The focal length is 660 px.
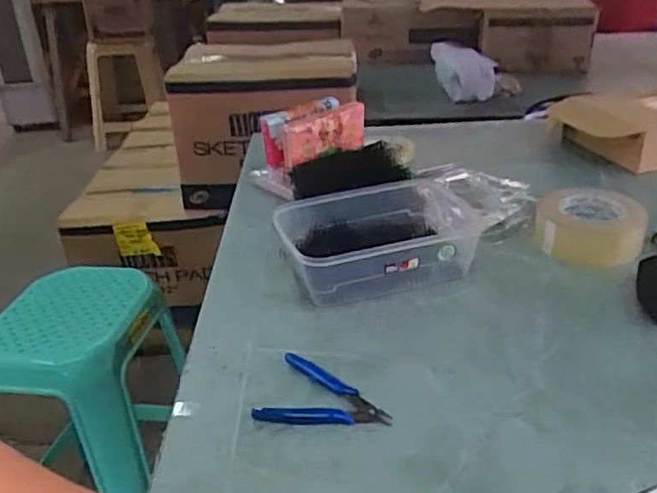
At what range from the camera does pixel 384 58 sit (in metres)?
2.627

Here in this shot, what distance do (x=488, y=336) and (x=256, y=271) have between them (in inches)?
12.04

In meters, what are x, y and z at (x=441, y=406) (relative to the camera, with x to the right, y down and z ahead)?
(0.106, 0.151, 0.626)

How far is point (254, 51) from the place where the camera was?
209.2 centimetres

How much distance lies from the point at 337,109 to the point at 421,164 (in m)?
0.210

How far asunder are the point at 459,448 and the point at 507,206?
0.527 meters

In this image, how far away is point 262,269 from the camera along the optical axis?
0.855 meters

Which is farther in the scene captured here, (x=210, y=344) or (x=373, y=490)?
(x=210, y=344)

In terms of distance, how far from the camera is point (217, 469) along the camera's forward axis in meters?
0.587

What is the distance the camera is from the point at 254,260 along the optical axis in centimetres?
87.0

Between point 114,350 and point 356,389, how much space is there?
27.15 inches

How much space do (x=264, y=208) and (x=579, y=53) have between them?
5.479 feet

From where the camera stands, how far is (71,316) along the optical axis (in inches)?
50.23

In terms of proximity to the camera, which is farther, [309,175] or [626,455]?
[309,175]

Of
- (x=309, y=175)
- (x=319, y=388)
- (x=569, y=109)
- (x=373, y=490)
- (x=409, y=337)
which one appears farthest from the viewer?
(x=569, y=109)

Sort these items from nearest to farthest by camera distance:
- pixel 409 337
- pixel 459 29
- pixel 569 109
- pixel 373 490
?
1. pixel 373 490
2. pixel 409 337
3. pixel 569 109
4. pixel 459 29

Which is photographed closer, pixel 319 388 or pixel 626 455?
pixel 626 455

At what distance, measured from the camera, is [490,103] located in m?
2.067

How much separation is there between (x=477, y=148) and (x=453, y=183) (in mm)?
257

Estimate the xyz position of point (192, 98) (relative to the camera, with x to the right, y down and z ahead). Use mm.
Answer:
(-368, -401, 1769)

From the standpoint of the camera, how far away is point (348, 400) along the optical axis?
62.1cm

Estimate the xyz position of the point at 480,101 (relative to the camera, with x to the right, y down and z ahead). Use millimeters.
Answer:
(458, -437, 1973)

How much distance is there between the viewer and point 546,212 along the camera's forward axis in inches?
35.30
